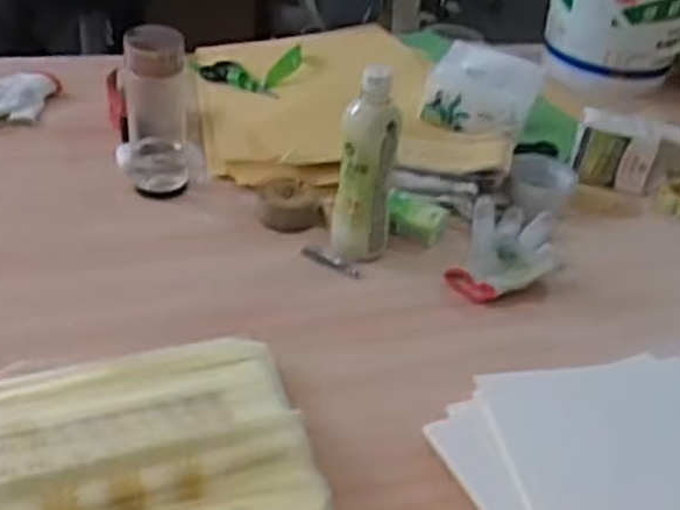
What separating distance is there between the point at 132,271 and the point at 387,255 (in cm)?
27.9

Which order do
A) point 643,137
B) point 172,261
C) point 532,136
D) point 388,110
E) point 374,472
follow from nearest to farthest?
point 374,472 < point 388,110 < point 172,261 < point 643,137 < point 532,136

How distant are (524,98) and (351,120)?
35.1cm

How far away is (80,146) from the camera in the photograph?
1068 millimetres

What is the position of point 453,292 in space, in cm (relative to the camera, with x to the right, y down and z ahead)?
(11.8, 3.9, 87.9)

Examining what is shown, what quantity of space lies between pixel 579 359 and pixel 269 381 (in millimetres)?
310

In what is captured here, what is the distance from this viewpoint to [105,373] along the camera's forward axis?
73.7 centimetres

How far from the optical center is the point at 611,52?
127.8 cm

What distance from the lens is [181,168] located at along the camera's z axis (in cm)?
100.1

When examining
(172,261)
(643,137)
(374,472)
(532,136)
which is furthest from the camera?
(532,136)

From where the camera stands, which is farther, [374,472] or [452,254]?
[452,254]

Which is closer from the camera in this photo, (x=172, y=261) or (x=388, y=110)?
(x=388, y=110)

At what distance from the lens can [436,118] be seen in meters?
1.126

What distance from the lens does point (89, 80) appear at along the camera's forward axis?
117.2cm

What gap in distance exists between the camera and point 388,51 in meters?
1.233

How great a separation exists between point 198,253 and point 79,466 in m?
0.358

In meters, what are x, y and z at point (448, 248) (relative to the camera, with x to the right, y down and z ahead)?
(0.122, -0.007, 0.943)

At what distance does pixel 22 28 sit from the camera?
2.095 metres

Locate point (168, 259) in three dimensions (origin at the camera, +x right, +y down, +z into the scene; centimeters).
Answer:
(-19.0, 0.5, 93.7)

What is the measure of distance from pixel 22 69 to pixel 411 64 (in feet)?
1.813

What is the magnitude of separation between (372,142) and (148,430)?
1.179 ft

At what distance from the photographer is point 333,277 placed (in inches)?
35.57

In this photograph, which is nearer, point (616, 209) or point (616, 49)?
point (616, 209)
